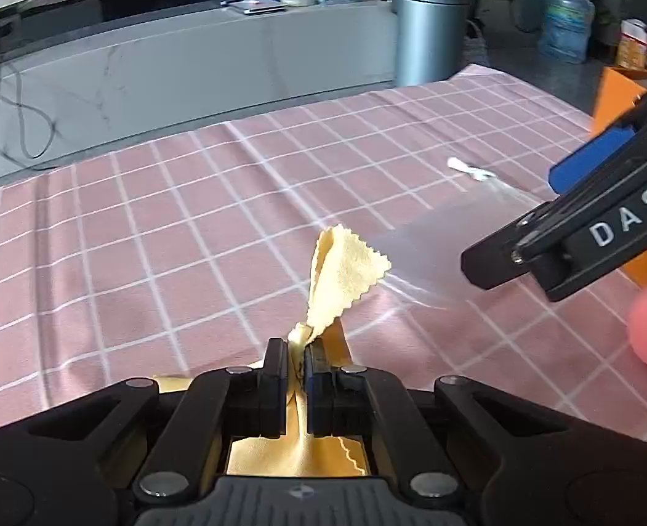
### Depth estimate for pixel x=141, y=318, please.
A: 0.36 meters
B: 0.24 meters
B

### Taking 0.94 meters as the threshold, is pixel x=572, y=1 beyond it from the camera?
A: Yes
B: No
A

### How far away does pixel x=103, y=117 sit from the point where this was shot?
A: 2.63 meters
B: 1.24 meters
B

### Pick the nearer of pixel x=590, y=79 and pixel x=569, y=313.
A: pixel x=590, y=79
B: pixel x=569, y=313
B

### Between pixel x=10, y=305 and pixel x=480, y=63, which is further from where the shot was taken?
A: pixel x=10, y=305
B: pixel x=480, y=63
B

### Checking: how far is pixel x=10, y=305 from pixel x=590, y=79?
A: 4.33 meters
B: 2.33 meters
B

